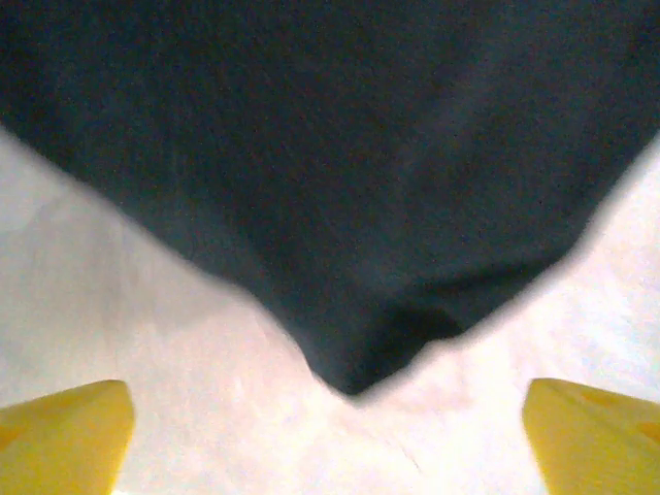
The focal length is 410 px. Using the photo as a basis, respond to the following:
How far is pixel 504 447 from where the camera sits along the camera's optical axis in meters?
0.197

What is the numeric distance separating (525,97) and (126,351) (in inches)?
6.19

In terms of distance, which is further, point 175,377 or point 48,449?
point 175,377

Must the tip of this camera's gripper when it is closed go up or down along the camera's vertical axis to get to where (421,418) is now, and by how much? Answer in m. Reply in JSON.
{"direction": "down", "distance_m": 0.035}

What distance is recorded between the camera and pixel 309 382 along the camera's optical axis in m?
0.139

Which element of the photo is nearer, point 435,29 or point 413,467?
point 435,29

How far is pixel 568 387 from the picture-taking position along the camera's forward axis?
0.082 m

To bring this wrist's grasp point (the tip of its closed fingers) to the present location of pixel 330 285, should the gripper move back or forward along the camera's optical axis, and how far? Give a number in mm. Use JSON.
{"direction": "forward", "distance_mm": 37}

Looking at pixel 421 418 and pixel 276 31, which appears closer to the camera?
pixel 276 31

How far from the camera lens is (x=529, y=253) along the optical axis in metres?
0.164

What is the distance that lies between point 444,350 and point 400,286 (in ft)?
0.141

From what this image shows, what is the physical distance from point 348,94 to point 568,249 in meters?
0.124

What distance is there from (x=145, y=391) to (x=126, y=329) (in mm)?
20

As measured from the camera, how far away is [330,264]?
12.8 centimetres

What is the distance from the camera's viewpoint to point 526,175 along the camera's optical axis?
156 millimetres

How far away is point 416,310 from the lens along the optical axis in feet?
0.467

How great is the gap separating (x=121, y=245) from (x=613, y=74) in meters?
0.193

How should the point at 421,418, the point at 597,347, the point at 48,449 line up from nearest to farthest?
1. the point at 48,449
2. the point at 421,418
3. the point at 597,347

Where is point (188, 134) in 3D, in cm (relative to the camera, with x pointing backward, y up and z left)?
(-10.2, 2.9, 3.4)

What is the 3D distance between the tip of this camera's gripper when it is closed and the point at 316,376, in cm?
4.7

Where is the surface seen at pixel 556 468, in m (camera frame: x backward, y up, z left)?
(-0.082, -0.045, -0.048)

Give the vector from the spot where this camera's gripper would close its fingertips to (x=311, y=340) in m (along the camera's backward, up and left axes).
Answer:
(-0.039, 0.005, 0.005)

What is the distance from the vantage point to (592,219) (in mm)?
179

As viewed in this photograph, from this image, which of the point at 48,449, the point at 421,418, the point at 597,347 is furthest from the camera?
the point at 597,347

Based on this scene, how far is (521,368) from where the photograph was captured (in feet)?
0.613

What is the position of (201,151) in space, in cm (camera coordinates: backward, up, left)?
(-10.5, 2.5, 3.2)

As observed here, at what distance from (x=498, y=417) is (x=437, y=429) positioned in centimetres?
3.7
